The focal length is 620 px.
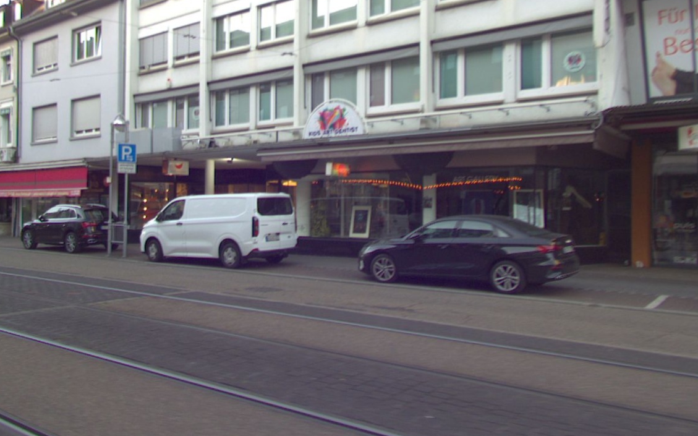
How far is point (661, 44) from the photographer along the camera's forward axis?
1558cm

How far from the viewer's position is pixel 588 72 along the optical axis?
15.8 metres

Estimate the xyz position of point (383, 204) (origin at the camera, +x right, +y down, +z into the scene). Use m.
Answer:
(1.30, -0.54, 24.72)

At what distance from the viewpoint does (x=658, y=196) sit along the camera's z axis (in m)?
17.1

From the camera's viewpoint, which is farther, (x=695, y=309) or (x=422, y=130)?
(x=422, y=130)

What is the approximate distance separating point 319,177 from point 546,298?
9731mm

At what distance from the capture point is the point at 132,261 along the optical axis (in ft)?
59.1

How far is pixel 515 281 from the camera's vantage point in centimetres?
1202

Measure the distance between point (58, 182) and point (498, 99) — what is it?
723 inches

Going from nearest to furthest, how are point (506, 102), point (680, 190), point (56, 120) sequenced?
point (506, 102) → point (680, 190) → point (56, 120)

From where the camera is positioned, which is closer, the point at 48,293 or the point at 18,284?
the point at 48,293

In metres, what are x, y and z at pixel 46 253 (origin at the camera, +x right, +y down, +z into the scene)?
(-10.84, 1.27, 20.94)

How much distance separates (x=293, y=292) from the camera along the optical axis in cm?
1157

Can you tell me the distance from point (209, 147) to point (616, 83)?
13461mm

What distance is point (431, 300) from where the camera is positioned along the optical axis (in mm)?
11037

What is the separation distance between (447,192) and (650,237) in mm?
4978

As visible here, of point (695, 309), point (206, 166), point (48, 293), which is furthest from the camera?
point (206, 166)

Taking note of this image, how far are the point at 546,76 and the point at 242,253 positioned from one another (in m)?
8.80

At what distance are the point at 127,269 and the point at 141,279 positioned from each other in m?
2.66

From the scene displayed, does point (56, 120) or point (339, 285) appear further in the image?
point (56, 120)

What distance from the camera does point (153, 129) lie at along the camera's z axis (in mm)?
24696

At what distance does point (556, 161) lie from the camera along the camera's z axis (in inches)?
638

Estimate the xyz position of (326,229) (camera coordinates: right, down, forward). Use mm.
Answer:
(-754, 337, 19908)
